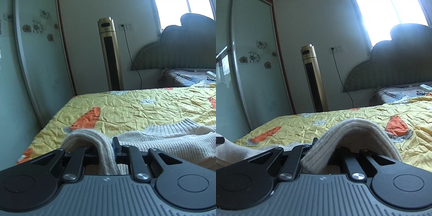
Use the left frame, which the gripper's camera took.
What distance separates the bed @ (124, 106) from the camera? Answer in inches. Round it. 22 inches.
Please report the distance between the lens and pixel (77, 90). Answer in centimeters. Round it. 162 centimeters.
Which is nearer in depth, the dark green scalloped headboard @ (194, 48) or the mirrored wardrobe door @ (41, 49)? The mirrored wardrobe door.
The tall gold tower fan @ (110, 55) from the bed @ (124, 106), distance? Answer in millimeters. 576 millimeters.
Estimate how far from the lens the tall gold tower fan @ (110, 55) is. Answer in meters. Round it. 0.94 meters.
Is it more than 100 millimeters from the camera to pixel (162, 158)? No.
